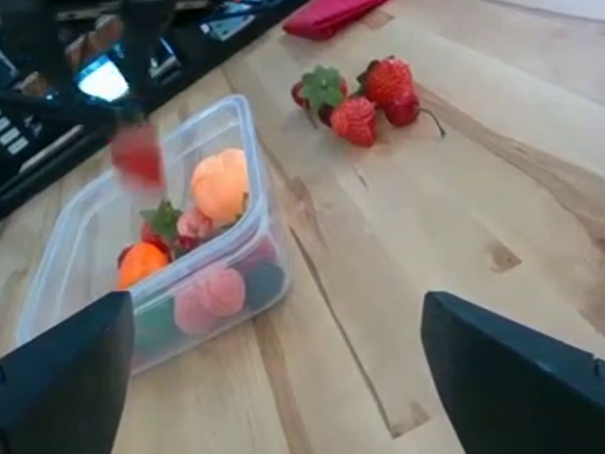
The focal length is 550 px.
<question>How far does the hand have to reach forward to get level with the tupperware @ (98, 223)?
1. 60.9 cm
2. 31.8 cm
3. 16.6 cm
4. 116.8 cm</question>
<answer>2</answer>
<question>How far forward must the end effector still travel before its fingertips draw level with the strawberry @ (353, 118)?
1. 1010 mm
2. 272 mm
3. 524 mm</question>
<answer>2</answer>
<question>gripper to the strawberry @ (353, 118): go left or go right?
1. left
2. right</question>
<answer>2</answer>
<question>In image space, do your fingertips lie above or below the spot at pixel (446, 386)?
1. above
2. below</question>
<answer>1</answer>
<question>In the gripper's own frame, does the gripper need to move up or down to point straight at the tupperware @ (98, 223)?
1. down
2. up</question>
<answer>1</answer>
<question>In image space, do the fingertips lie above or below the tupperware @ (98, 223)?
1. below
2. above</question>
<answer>1</answer>
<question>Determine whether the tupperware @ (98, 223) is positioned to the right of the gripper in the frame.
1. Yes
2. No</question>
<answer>2</answer>
